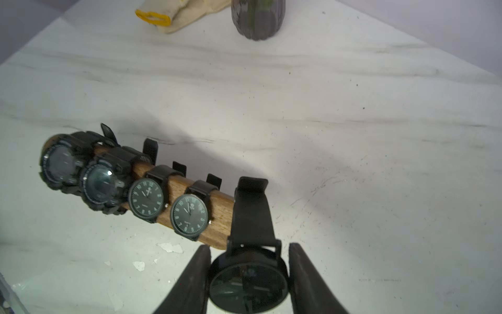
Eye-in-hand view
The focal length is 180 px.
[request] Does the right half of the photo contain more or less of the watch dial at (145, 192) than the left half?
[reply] less
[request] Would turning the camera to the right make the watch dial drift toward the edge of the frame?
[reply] yes
